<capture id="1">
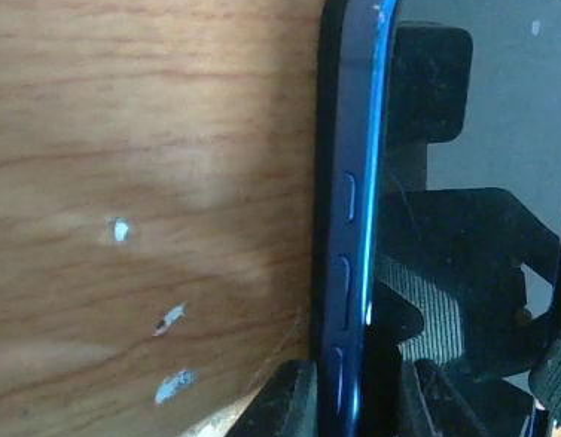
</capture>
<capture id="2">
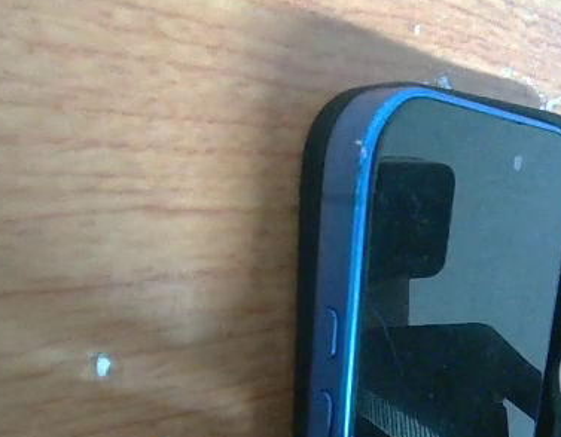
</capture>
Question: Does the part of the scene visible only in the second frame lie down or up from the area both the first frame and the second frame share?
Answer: up

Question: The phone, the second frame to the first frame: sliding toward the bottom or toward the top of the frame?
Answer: toward the top

